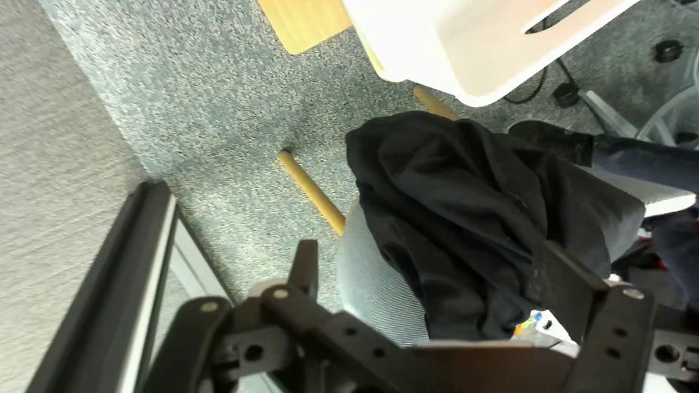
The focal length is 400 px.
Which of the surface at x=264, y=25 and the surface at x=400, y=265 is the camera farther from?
It's the surface at x=264, y=25.

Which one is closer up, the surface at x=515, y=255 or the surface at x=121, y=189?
The surface at x=515, y=255 is in front.

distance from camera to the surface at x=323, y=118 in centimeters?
108.0 cm from the camera.

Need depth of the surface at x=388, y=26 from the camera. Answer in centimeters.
About 29.6 cm.

